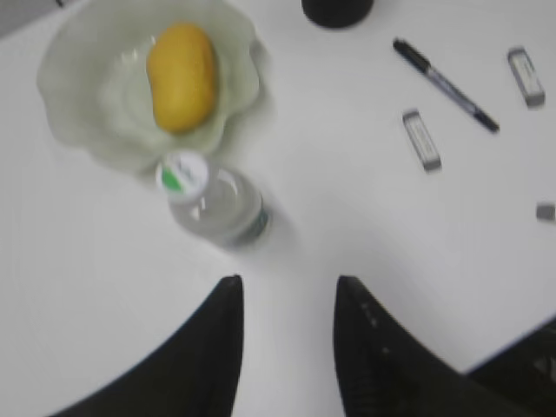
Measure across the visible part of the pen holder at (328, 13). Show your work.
Actual size: about 6.4 cm
Edges: (305, 14), (367, 14)
Size in pixels = 367 - 305 = 62 px
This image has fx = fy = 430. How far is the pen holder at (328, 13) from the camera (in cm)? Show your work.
Depth = focal length * actual size / size in pixels = 430 * 6.4 / 62 = 44.4 cm
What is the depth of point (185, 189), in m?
0.235
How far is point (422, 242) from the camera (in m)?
0.378
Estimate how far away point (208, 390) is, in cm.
7.4
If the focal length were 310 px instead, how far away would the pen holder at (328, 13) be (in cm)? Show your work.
Depth = focal length * actual size / size in pixels = 310 * 6.4 / 62 = 32.0 cm
